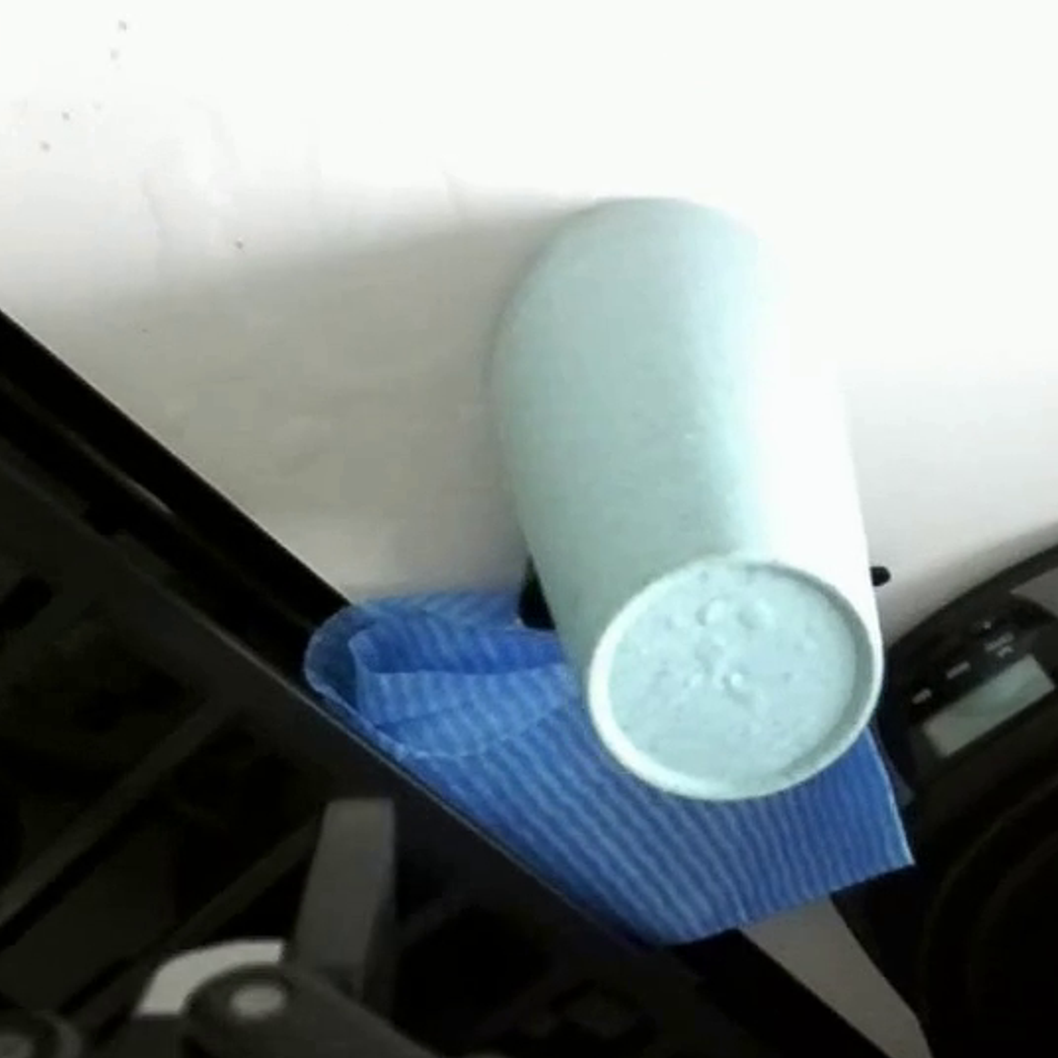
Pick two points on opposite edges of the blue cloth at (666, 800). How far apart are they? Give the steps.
True size ≈ 18.2 cm
Opposite edges: (307, 663), (865, 877)
Size in pixels = √((865 - 307)² + (877 - 663)²) = 598 px
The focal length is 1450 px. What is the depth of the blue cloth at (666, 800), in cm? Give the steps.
Depth = focal length · true size / size in pixels = 1450 · 18.2 / 598 = 44.1 cm
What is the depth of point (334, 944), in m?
0.127
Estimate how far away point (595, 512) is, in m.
0.305
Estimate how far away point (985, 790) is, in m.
0.412
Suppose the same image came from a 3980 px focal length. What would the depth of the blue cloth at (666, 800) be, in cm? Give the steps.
Depth = focal length · true size / size in pixels = 3980 · 18.2 / 598 = 121.1 cm
